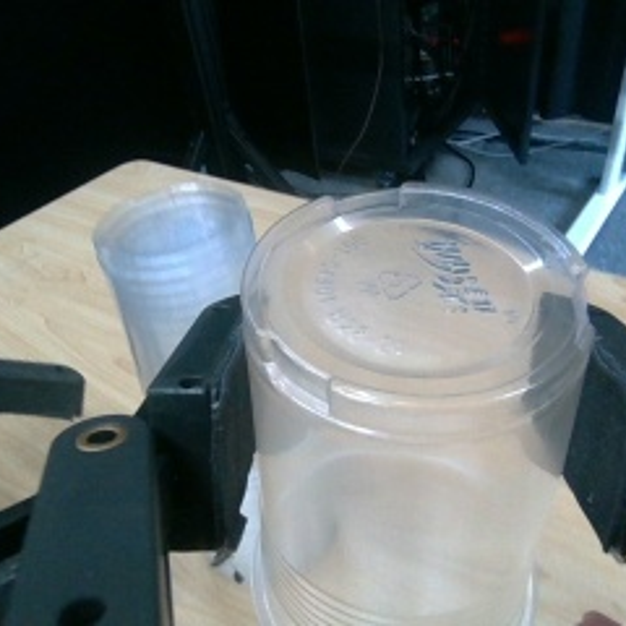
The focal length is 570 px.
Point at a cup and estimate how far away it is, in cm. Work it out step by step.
Pixel: (418, 332)
Opposite edges: (254, 405), (575, 405)
Apparent size = 575 − 254 = 321 px
True size ≈ 4.6 cm
Depth = focal length × true size / apparent size = 570 × 4.6 / 321 = 8.2 cm
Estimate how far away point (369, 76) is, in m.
1.55
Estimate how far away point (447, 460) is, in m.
0.07
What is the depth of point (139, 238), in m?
0.18
